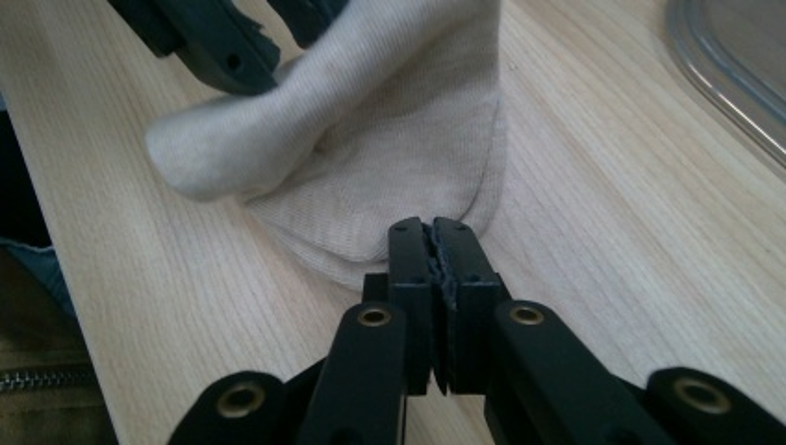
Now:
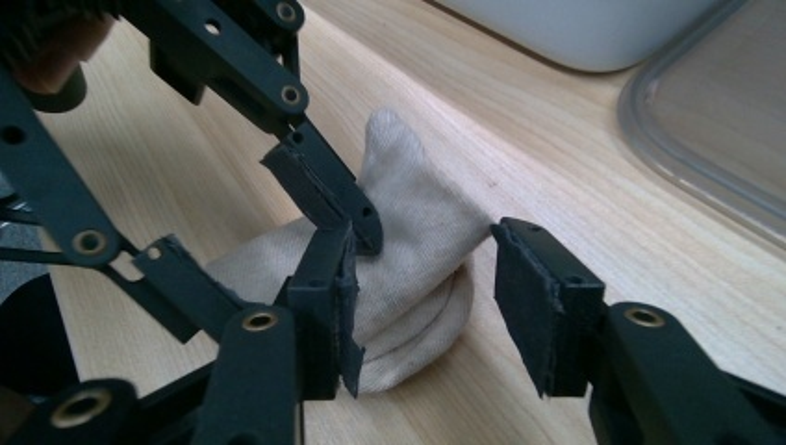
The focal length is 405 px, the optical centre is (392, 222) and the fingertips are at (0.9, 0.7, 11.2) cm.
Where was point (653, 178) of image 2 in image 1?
[686, 88]
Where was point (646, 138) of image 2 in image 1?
[691, 39]
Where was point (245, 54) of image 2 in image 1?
out of view
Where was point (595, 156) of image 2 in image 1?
[630, 54]
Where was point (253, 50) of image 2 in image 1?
out of view
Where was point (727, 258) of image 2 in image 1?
[737, 179]
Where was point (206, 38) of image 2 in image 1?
out of view
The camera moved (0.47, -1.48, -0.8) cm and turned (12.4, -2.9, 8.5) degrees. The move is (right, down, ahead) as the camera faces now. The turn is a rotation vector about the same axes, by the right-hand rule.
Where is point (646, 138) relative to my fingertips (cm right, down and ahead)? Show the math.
In image 1: (691, 39)
Lens distortion: small
Corrected for the turn = (691, 39) rotated by (-12.4, 2.9, -8.5) degrees = (675, 91)
Shift in y = 91 - 138 = -47 px
Pixels from centre = 91 - 222 = -131 px
Depth = (focal length * move down - pixels from centre * move ahead) / shift = (405 * (-1.48) - (-131) * (-0.8)) / (-47) = (-599.4 - 104.8) / (-47) = -704.2 / (-47) = 15.0 cm
Right of the camera = (x - centre x) * depth / focal length = (646 - 392) * 15.0 / 405 = 9.4 cm
Down from the camera = (y - centre y) * depth / focal length = (138 - 222) * 15.0 / 405 = -3.1 cm
From the fingertips = (right, down, depth) - fingertips = (9.4, -3.1, 15.0) - (0.9, 0.7, 11.2) = (8.5, -3.8, 3.8) cm
Would closing now pinch that exact spot? no
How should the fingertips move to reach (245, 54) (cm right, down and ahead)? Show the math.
In image 1: out of view, so can't triangulate
Depth by eye ≈ 9.9 cm
Right of the camera = (x - centre x) * depth / focal length = (245 - 392) * 9.9 / 405 = -3.6 cm
Down from the camera = (y - centre y) * depth / focal length = (54 - 222) * 9.9 / 405 = -4.1 cm
From the fingertips = (right, down, depth) - fingertips = (-3.6, -4.1, 9.9) - (0.9, 0.7, 11.2) = (-4.5, -4.8, -1.3) cm
Would closing now pinch that exact spot? no
